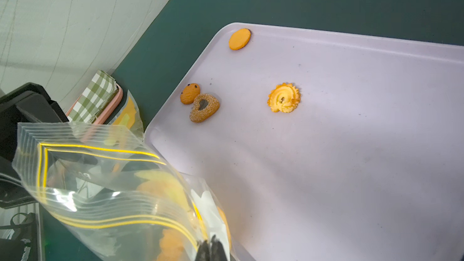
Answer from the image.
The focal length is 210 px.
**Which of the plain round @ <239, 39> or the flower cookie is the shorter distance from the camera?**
Going with the flower cookie.

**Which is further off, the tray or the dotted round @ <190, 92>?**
The dotted round is further.

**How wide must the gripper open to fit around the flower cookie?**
About 0.040 meters.

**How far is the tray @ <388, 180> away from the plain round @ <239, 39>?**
Just about 0.295 meters.

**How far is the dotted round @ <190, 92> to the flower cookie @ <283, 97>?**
The distance is about 0.169 meters.

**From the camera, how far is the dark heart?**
0.347 meters, roughly.

